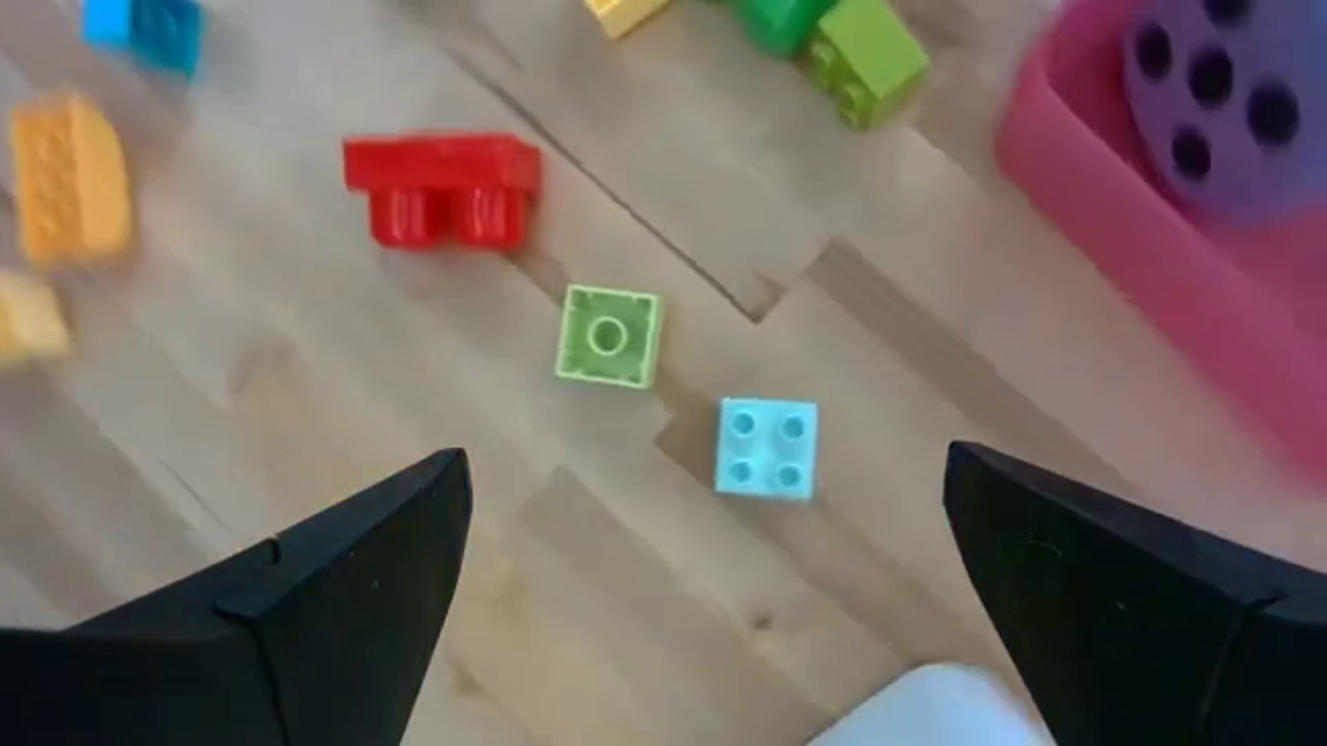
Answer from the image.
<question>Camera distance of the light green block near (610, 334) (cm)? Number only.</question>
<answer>23.4</answer>
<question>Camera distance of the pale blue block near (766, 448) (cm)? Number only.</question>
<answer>22.5</answer>
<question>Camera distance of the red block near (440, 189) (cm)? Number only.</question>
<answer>23.4</answer>
